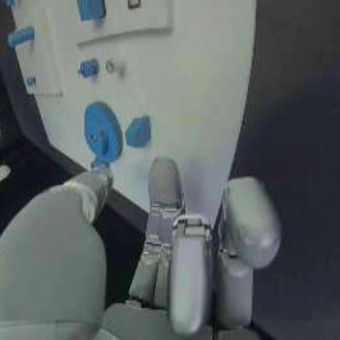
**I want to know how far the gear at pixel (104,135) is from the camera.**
Approximately 186 mm.

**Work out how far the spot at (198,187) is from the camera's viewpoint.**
It's roughly 165 mm from the lens.

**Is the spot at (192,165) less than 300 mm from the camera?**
yes

